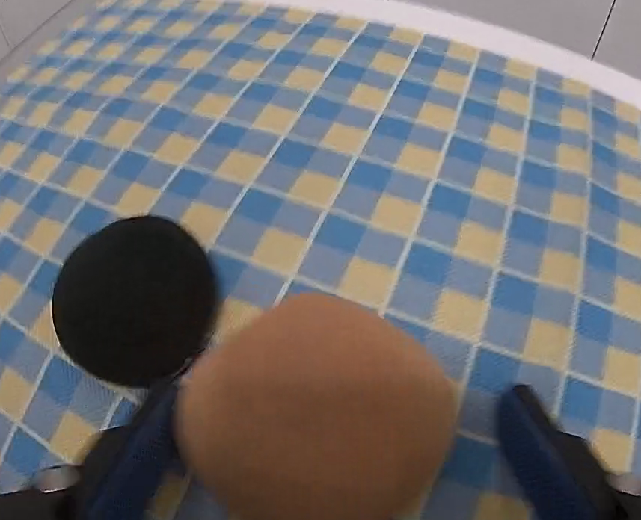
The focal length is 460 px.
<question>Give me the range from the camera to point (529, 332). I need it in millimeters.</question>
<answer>approx. 123 millimeters</answer>
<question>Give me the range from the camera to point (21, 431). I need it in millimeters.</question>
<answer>approx. 109 millimeters</answer>
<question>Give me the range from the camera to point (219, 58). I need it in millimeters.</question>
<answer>approx. 195 millimeters</answer>
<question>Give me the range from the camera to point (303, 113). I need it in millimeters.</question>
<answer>approx. 171 millimeters</answer>
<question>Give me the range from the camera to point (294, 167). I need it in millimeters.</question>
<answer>approx. 157 millimeters</answer>
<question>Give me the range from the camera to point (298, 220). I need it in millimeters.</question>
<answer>approx. 145 millimeters</answer>
